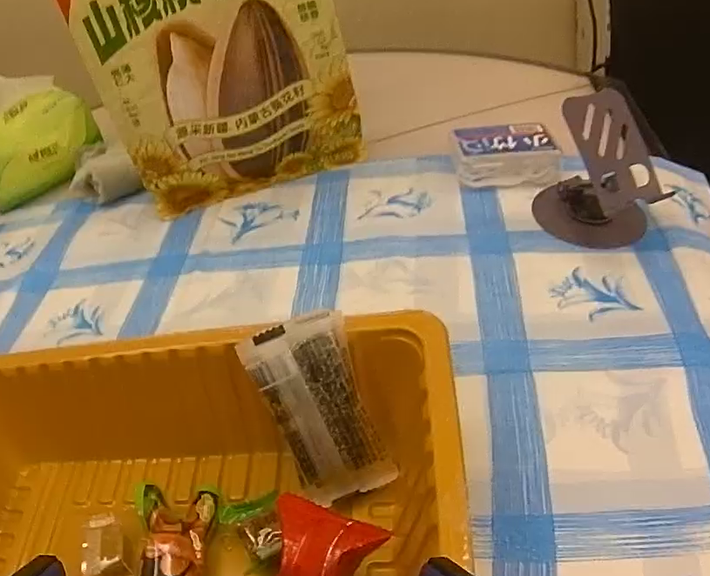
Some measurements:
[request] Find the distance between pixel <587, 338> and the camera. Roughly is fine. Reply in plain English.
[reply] Pixel <587, 338> has a depth from the camera of 15 inches.
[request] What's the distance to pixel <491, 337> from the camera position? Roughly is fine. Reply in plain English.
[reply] The distance between the lens and pixel <491, 337> is 15 inches.
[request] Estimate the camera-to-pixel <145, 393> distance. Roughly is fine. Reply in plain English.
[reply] The distance between the lens and pixel <145, 393> is 12 inches.
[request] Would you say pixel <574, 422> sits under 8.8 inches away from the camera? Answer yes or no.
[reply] No.
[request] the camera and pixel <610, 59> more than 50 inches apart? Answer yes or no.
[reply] No.
